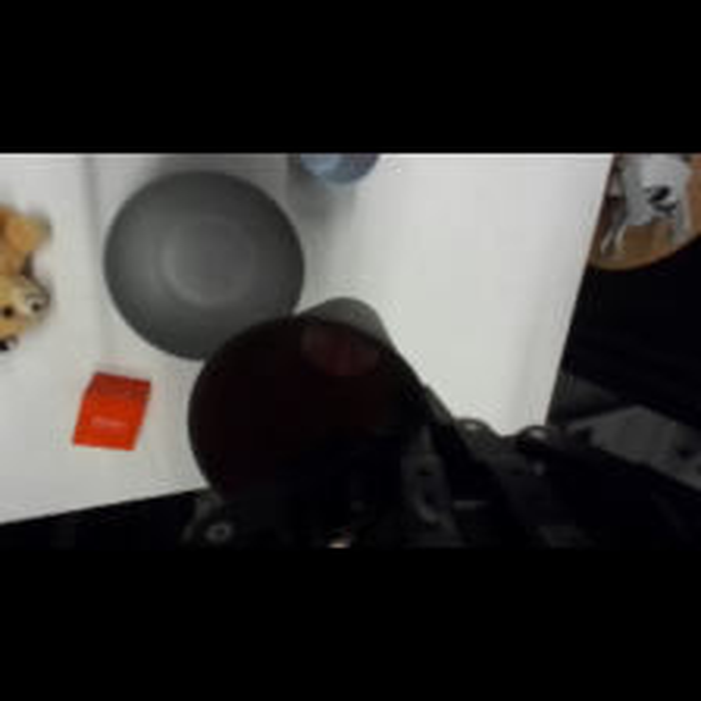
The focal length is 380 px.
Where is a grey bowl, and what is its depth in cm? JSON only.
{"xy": [192, 261], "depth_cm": 39.2}
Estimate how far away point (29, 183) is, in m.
0.33
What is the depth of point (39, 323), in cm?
36.8
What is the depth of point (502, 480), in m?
0.09
